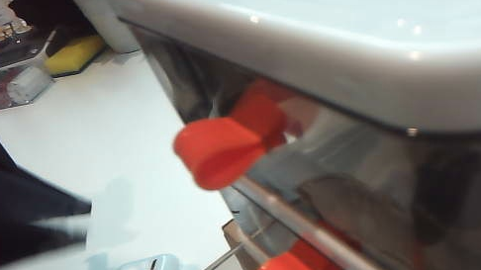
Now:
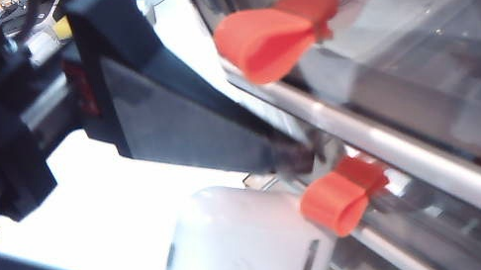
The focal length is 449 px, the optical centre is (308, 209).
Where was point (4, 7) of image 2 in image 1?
out of view
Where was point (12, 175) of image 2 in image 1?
out of view
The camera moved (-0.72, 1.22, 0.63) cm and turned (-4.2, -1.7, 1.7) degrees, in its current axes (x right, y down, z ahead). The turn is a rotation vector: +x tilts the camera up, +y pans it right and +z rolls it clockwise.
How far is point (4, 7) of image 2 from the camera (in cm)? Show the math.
Same point in image 1: out of view, so can't triangulate
Depth: about 88.3 cm
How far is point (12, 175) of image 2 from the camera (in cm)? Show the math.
Same point in image 1: out of view, so can't triangulate
Depth: about 14.1 cm
